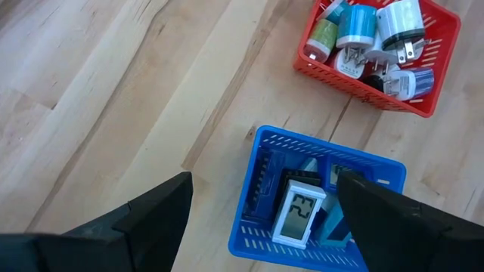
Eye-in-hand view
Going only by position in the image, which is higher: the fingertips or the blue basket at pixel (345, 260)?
the fingertips

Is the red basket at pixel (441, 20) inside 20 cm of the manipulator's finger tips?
no

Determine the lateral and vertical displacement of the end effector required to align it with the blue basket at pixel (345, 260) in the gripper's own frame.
right 8.9 cm, down 13.8 cm

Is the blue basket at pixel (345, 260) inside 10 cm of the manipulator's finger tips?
no

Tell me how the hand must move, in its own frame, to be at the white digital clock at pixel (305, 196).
right 4.7 cm, down 7.5 cm, forward 10.3 cm

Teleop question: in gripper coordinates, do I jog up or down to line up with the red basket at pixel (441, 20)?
up

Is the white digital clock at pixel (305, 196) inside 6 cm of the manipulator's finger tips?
no

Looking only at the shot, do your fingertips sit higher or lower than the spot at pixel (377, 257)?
higher

